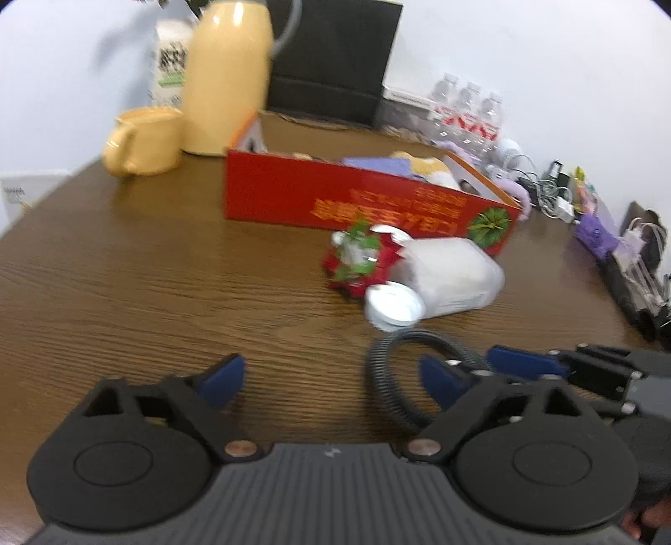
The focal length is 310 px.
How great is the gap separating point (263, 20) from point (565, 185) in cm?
84.2

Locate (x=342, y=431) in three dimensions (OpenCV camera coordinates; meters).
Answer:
(0.004, 0.079, 0.151)

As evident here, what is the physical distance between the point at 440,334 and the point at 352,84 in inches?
19.55

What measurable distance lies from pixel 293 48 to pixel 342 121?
0.577ft

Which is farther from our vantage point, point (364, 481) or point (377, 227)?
point (377, 227)

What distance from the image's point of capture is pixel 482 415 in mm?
70

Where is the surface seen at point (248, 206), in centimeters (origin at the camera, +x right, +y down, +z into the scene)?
(-8.0, -7.0, 28.2)

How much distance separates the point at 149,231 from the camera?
251 mm

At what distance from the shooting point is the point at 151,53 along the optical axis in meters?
0.489

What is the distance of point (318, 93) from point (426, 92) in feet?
0.891

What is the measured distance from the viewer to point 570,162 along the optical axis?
0.691 meters

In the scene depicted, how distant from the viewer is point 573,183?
27.43 inches

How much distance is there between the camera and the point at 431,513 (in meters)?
0.040

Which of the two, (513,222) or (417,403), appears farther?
(513,222)

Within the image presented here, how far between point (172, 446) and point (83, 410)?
0.037 m

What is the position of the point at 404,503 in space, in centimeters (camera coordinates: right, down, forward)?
(1.2, 3.9, 4.3)

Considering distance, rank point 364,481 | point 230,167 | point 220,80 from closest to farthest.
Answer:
point 364,481 → point 230,167 → point 220,80

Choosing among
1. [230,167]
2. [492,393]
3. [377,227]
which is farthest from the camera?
[377,227]

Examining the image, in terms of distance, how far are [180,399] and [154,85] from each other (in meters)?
0.571

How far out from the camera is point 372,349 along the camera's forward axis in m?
0.197

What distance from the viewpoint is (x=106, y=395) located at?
7.2 cm

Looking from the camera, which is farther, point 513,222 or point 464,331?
point 513,222

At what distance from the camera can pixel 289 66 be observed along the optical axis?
0.481 m
